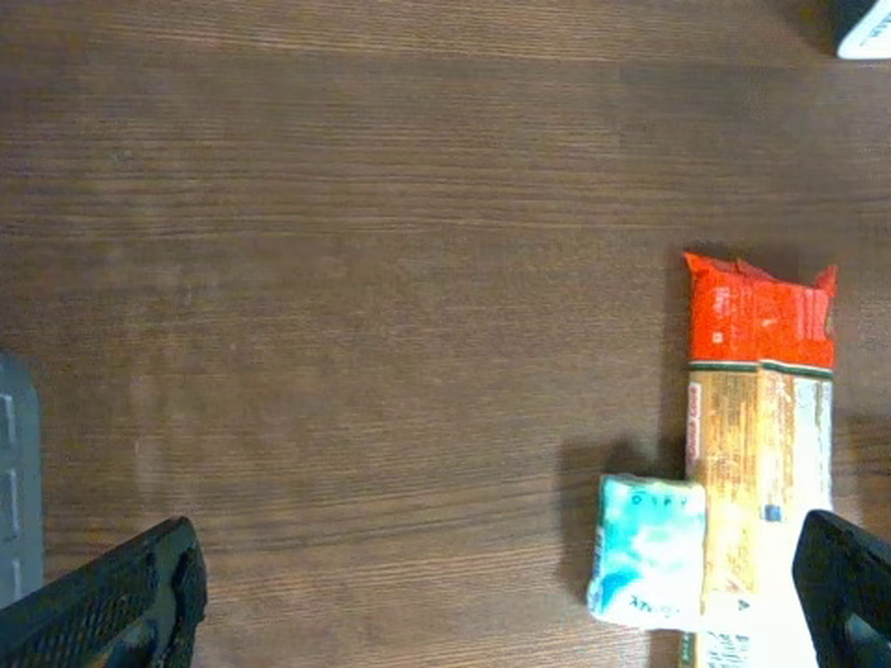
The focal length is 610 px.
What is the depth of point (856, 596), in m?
0.07
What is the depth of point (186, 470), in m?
0.30
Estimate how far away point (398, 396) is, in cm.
32.7
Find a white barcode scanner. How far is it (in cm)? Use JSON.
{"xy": [886, 28], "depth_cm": 37.1}
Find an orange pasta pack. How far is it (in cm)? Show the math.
Position in the image: (763, 344)
Edge pixels: (687, 461), (830, 462)
Span in pixels = sqrt((830 - 687)**2 + (462 - 461)**2) = 143 px
True span ~ 7.7 cm
Distance from the camera = focal length * true span / span in pixels = 610 * 7.7 / 143 = 32.8 cm
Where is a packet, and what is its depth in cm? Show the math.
Position in the image: (646, 568)
Edge pixels: (640, 628), (657, 482)
Span in pixels = sqrt((657 - 640)**2 + (628 - 482)**2) = 147 px
True span ~ 7.6 cm
Distance from the camera = focal length * true span / span in pixels = 610 * 7.6 / 147 = 31.5 cm
